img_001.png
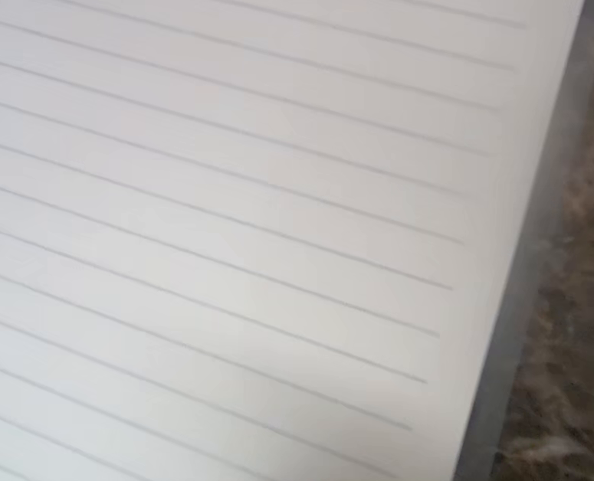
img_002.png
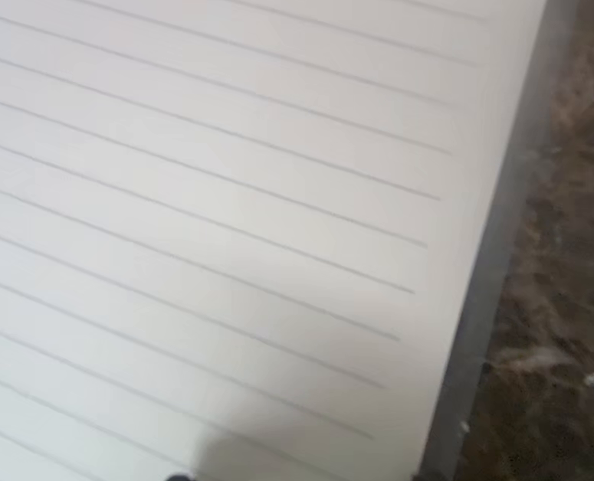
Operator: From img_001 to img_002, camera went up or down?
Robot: down
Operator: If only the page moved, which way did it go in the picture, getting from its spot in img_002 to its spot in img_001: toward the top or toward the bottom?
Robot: toward the bottom
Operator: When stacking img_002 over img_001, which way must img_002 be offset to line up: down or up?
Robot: down
